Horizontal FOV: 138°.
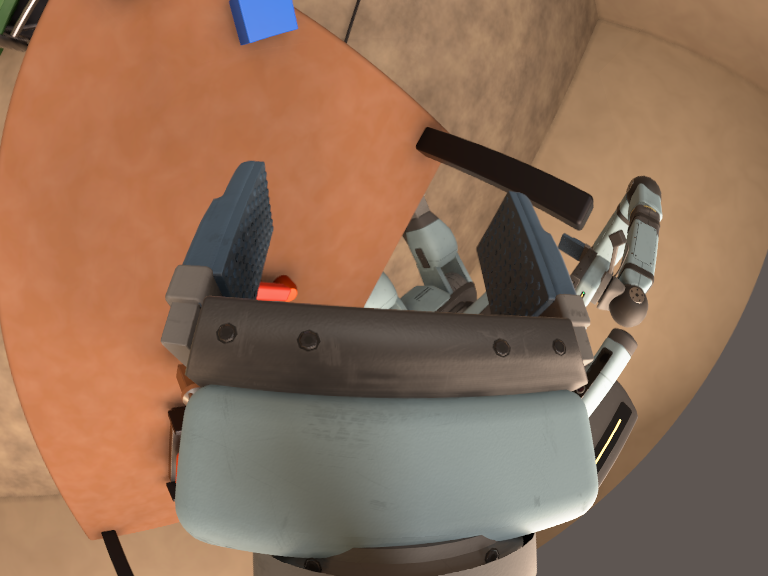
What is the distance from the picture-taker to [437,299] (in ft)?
3.590

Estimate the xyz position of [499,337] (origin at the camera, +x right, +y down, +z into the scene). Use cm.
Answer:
(2.7, 1.2, 7.1)

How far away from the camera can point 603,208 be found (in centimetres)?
240.6

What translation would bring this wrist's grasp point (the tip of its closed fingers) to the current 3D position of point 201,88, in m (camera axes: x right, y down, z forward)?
(-0.201, -0.186, 0.134)

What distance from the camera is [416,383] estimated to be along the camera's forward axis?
2.43 inches

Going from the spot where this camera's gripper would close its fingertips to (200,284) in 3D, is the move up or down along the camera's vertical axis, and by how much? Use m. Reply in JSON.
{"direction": "down", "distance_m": 0.032}

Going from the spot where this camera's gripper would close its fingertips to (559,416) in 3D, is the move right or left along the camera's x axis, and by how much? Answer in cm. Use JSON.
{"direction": "right", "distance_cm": 4.0}

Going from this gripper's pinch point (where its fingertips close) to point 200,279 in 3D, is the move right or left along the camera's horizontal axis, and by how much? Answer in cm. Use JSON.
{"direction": "left", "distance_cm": 4.7}

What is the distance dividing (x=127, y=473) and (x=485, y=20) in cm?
253.6

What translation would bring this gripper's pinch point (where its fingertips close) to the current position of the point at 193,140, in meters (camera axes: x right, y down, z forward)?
(-0.218, -0.135, 0.164)

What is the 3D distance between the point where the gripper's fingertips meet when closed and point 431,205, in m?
2.067

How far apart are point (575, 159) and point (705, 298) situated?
1.829 m

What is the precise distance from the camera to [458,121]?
178.8 centimetres

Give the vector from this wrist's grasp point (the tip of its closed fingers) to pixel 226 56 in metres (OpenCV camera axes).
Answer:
(-0.175, -0.223, 0.129)

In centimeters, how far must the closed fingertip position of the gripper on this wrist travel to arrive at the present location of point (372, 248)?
49.7

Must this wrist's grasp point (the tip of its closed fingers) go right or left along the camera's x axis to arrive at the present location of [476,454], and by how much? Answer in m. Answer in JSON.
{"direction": "right", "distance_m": 0.018}

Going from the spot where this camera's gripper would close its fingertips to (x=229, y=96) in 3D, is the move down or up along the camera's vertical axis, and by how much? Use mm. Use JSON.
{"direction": "up", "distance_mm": 187}

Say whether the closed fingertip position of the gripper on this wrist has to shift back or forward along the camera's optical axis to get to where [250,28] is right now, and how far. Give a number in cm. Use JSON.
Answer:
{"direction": "forward", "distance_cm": 10.3}

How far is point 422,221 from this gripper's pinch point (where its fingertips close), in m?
1.023

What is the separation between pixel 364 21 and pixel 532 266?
146.5 cm
